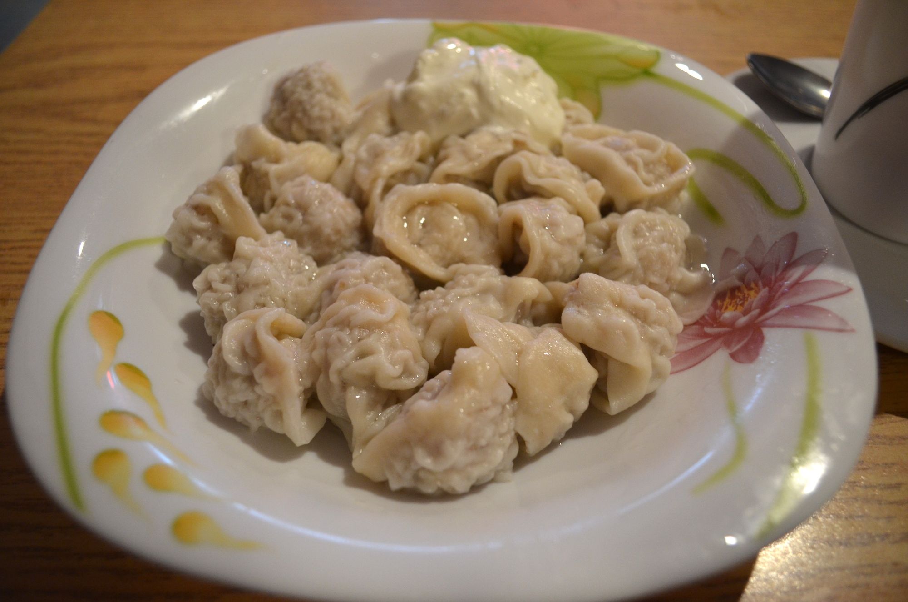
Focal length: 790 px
Looking at the pile of dumplings, how wide is it? 15.0 cm
Is the width of the dumpling seen at column 362, row 361 above 4.1 cm? Answer yes or no. no
